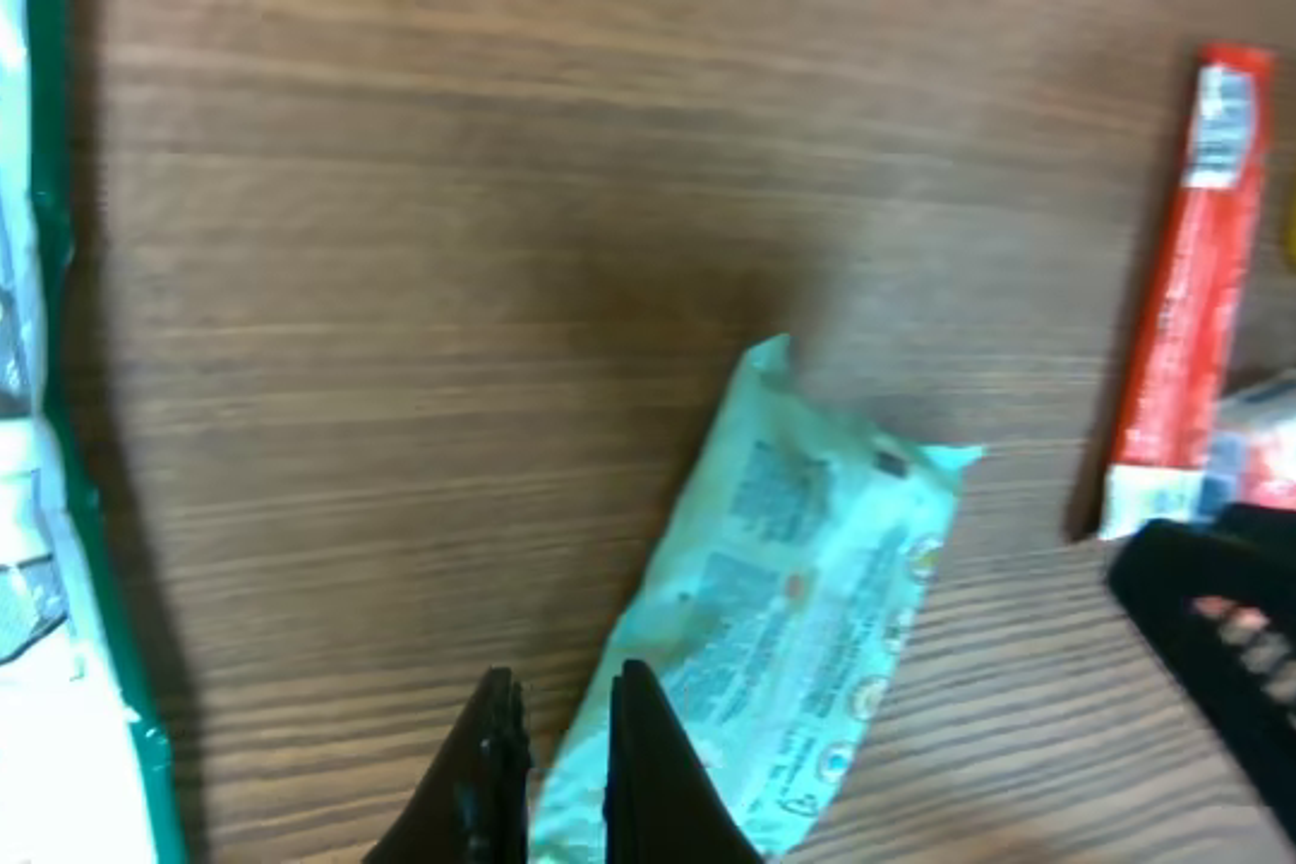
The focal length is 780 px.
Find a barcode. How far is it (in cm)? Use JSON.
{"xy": [1227, 99], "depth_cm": 21.8}
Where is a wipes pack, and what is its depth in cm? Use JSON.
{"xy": [774, 608], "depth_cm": 17.5}
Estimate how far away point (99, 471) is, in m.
0.145
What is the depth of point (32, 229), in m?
0.121
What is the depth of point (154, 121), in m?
0.135
